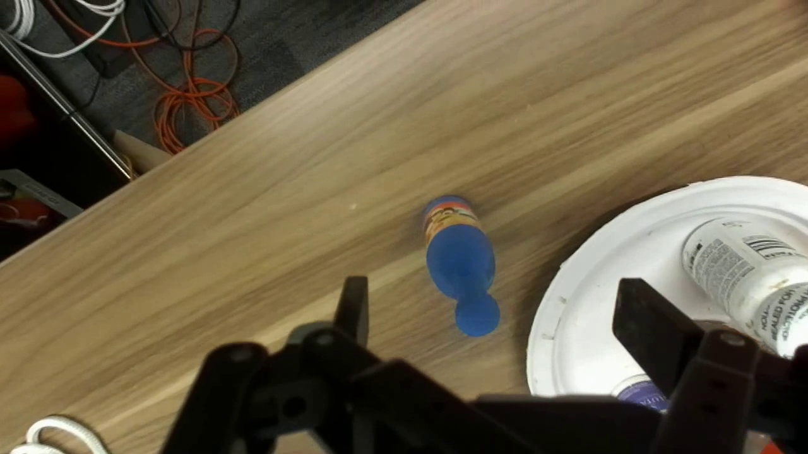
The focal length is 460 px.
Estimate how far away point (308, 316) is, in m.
0.301
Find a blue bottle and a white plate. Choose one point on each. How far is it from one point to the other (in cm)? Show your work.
Blue bottle: pixel (460, 258), depth ≈ 20.2 cm
White plate: pixel (587, 328), depth ≈ 30.4 cm
Difference in the image plane ≈ 10.9 cm
Depth difference = 30.4 - 20.2 = 10.2 cm
Total distance = sqrt(difference in the image plane^2 + depth difference^2) = sqrt(10.9^2 + 10.2^2) = 14.9 cm
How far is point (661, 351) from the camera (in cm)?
13.2
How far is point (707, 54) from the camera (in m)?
0.246
